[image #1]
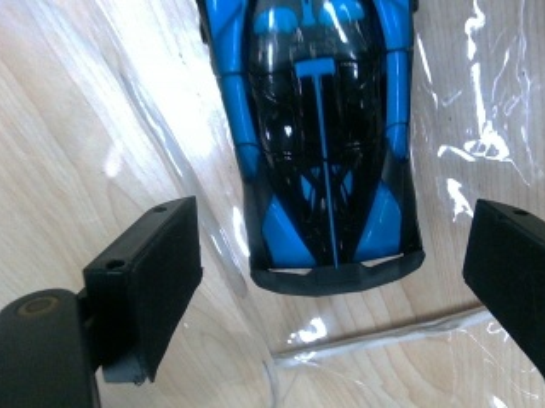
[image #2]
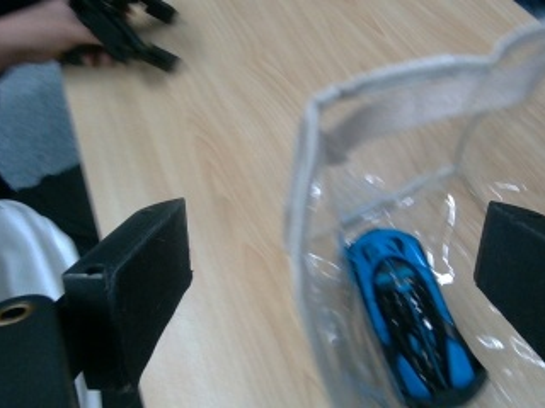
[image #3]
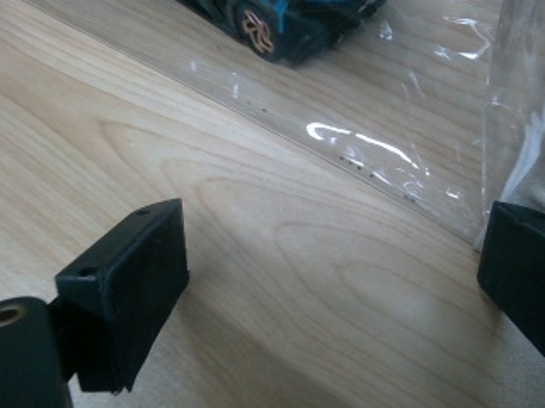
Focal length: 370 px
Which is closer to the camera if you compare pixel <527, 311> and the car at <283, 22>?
pixel <527, 311>

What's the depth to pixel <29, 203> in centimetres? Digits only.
12.2

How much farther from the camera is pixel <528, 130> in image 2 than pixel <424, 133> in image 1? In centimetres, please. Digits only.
24.2

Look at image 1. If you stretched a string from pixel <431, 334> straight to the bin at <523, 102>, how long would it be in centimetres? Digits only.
13.4

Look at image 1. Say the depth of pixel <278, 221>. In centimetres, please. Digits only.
14.1

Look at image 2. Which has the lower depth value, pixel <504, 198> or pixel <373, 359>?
pixel <373, 359>

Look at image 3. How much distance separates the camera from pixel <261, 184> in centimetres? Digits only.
11.8

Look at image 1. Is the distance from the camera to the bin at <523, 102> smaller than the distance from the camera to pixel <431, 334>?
yes

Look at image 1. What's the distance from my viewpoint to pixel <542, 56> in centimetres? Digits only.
13.6

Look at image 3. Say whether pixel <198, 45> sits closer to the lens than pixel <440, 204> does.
no

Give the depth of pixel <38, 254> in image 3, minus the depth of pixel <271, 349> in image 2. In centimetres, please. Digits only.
-20.0

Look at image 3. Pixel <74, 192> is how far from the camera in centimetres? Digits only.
12.2

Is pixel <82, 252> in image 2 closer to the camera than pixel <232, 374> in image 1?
no

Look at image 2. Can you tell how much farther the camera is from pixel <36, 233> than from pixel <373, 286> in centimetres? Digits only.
8.9

